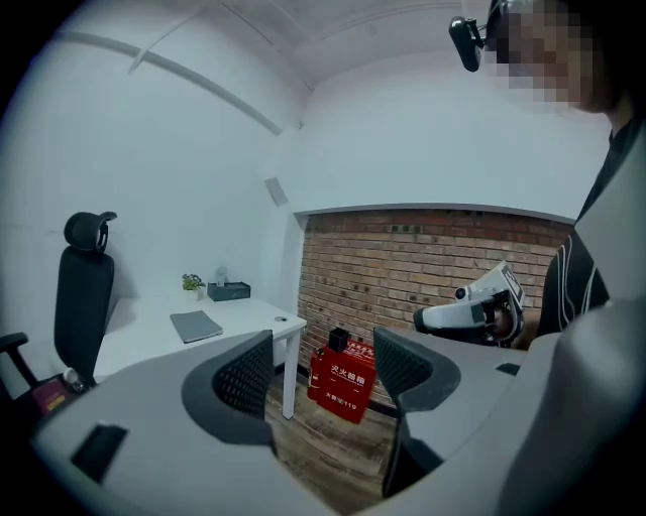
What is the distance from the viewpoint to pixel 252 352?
0.065 metres

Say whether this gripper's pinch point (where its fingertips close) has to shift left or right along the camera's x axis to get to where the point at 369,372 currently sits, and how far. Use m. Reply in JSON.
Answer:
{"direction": "right", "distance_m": 0.245}

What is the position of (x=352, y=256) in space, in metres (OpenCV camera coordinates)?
(0.200, 0.000, 1.019)

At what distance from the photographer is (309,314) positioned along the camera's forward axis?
3.869ft

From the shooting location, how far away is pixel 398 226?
86.9cm

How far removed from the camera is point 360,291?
96.8 centimetres

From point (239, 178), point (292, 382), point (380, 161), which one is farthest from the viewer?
point (239, 178)

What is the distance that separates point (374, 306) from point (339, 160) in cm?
100.2

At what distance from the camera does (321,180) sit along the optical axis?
39.93 inches

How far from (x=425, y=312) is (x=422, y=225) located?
2.788 feet

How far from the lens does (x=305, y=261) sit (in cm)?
124.3

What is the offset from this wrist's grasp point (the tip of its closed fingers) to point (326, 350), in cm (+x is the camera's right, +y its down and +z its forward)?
(1.2, 52.4, 73.9)

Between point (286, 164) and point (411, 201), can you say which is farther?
point (286, 164)

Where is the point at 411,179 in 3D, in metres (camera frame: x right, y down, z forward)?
(0.474, -0.414, 0.704)

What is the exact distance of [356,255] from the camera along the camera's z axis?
3.294 ft

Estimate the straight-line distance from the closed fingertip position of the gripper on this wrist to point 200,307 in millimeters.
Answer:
817

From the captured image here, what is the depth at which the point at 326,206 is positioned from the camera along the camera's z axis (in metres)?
0.983

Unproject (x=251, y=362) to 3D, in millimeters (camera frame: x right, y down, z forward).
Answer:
(-35, 53, 63)

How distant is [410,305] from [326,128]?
143.5 centimetres

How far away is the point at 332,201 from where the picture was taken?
96.2 centimetres

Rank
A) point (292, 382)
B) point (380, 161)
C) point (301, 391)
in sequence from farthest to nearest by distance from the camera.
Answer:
1. point (301, 391)
2. point (380, 161)
3. point (292, 382)

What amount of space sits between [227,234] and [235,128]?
758 mm

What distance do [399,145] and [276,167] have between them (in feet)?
2.846

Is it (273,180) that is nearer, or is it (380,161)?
(380,161)

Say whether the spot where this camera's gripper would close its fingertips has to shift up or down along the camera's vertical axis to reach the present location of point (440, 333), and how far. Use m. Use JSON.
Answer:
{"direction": "down", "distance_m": 0.023}

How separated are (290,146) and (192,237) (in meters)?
1.024

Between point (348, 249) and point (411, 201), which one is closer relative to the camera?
point (411, 201)
